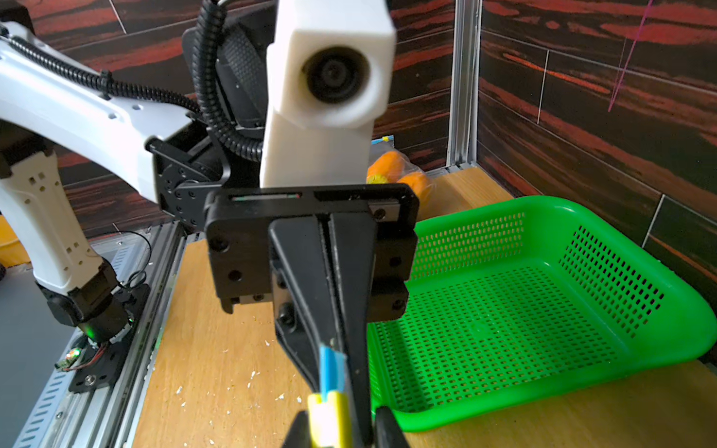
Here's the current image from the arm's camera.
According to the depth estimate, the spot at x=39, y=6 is 53.5cm from the camera.
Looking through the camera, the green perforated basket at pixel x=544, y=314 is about 47.2cm away.
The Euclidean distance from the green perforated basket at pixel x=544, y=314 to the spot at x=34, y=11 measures 93.9cm.
